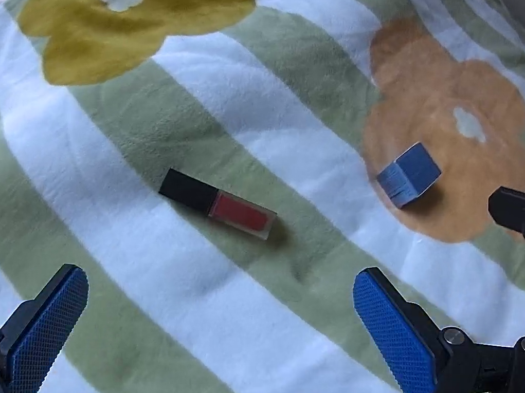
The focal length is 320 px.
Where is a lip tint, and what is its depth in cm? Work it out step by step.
Position in the image: (180, 187)
Edges: (163, 181), (270, 227)
Size in the image = √((270 − 163)² + (227 − 181)²) = 116 px
True size ≈ 8.2 cm
Depth = focal length × true size ÷ size in the image = 320 × 8.2 ÷ 116 = 22.6 cm
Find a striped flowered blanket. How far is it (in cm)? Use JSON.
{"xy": [271, 51], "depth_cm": 26.2}
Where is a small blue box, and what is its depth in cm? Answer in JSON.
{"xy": [414, 171], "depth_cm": 21.9}
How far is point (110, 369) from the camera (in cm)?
18.7
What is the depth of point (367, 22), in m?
0.273
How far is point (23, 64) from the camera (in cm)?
28.4
